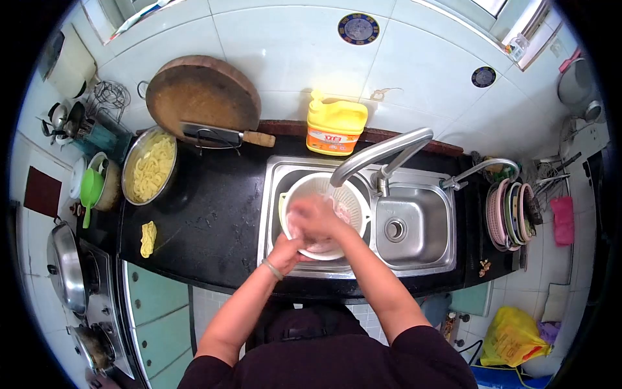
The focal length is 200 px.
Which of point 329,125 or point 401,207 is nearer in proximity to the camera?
point 329,125

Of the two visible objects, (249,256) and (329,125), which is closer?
(329,125)

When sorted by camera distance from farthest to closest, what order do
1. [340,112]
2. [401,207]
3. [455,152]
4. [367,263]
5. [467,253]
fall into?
[401,207] > [455,152] > [467,253] > [340,112] > [367,263]

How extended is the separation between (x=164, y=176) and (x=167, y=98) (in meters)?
0.311

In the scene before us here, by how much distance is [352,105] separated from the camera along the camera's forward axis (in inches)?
16.87

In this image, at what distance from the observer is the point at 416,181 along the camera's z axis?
642 millimetres

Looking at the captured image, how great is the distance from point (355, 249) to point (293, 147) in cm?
39.3

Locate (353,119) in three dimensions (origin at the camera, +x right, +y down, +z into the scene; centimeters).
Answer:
(9.9, -18.1, 45.0)

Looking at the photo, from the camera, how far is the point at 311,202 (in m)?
0.433

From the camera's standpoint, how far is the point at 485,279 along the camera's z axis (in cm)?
52.7

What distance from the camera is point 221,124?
48.5cm

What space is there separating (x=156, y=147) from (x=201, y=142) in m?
0.232

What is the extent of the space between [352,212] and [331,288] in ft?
0.785

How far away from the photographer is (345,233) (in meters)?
0.384

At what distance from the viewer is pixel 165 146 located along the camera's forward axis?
1.849ft

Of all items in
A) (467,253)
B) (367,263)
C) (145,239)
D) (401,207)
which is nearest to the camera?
(367,263)

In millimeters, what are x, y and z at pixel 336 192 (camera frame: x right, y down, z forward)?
(65, -5, 547)

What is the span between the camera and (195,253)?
53.7 cm

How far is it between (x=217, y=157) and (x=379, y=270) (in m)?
0.585

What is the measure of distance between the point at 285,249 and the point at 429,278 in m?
0.509

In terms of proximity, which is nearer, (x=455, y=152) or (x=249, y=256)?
(x=249, y=256)

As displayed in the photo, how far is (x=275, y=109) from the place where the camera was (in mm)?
543

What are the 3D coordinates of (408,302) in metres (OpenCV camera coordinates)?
(0.179, 0.201, 0.301)
